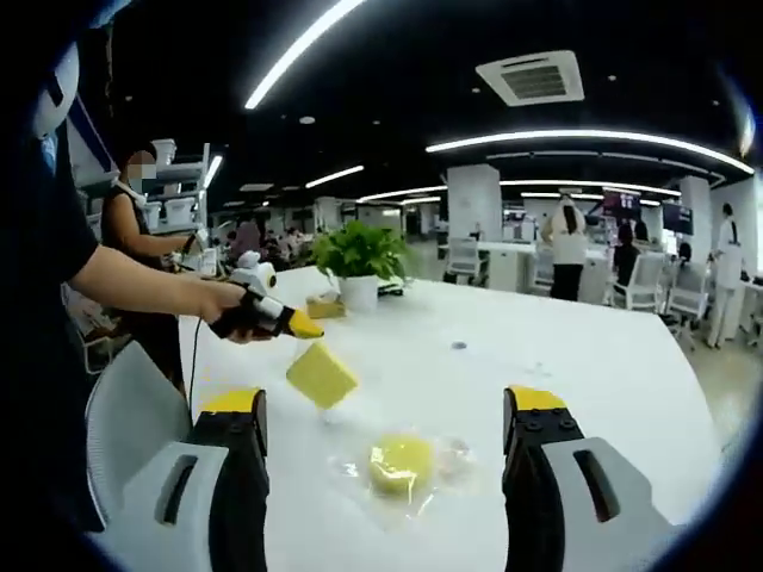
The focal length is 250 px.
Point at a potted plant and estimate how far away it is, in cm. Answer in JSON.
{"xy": [359, 253], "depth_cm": 83.6}
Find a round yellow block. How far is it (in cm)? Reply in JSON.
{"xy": [401, 459], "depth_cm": 24.1}
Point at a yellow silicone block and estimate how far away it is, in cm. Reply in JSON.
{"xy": [316, 374], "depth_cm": 31.2}
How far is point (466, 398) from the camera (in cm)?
39.6
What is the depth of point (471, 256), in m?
3.269
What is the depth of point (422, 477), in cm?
21.8
